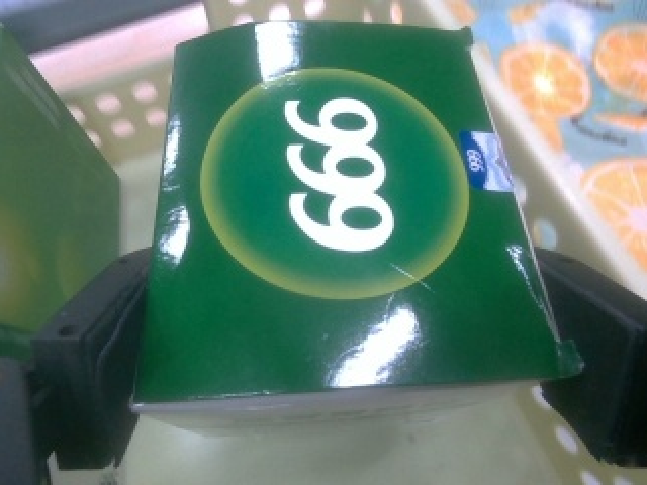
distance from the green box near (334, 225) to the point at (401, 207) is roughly 13 millimeters
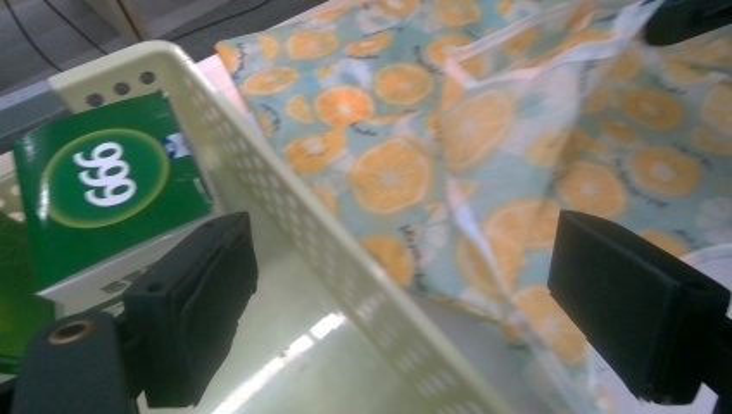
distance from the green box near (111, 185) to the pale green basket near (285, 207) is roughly 81 millimeters
